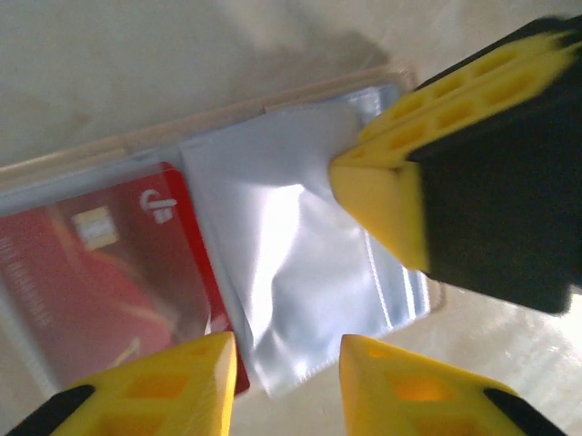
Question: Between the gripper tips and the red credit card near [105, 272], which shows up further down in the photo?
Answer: the gripper tips

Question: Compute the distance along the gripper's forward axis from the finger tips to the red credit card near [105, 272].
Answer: 0.9 inches

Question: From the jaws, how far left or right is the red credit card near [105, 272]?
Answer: left by 2.2 inches

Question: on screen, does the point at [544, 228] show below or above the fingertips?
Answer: above

